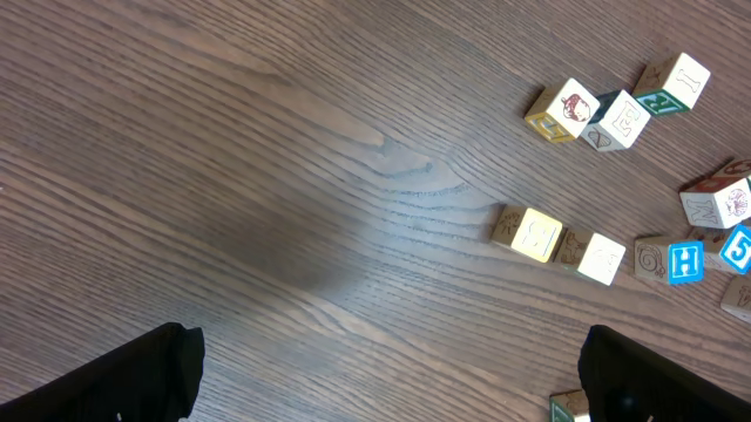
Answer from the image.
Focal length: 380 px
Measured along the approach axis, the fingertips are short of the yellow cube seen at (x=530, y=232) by 0.16 m.
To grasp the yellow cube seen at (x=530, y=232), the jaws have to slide right.
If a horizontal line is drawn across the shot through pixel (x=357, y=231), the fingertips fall below it.
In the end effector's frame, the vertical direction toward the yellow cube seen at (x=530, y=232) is down.
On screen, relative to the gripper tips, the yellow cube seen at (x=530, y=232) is higher.
